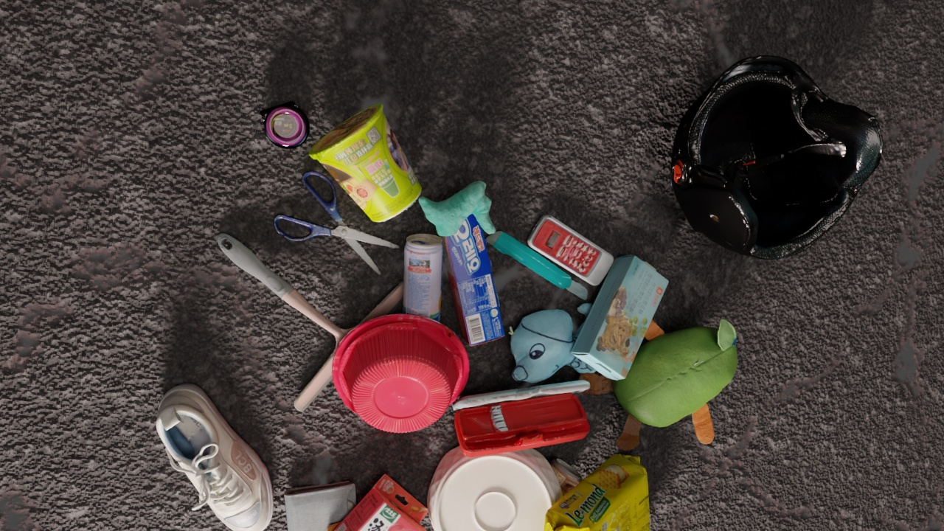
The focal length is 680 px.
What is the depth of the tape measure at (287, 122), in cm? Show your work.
Opposite edges: (280, 104), (292, 148)
Actual size ≈ 5.9 cm
Size in pixels = √((292 − 280)² + (148 − 104)²) = 46 px
Depth = focal length × actual size ÷ size in pixels = 680 × 5.9 ÷ 46 = 87.2 cm
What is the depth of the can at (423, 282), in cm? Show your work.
Opposite edges: (424, 233), (421, 316)
Actual size ≈ 11.4 cm
Size in pixels = √((424 − 421)² + (316 − 233)²) = 83 px
Depth = focal length × actual size ÷ size in pixels = 680 × 11.4 ÷ 83 = 93.4 cm
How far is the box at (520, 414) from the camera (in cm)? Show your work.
Opposite edges: (455, 428), (584, 411)
Actual size ≈ 19.2 cm
Size in pixels = √((584 − 455)² + (428 − 411)²) = 130 px
Depth = focal length × actual size ÷ size in pixels = 680 × 19.2 ÷ 130 = 100.4 cm
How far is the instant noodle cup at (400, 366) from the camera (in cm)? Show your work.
Opposite edges: (331, 373), (468, 373)
Actual size ≈ 18.8 cm
Size in pixels = 468 − 331 = 137 px
Depth = focal length × actual size ÷ size in pixels = 680 × 18.8 ÷ 137 = 93.3 cm
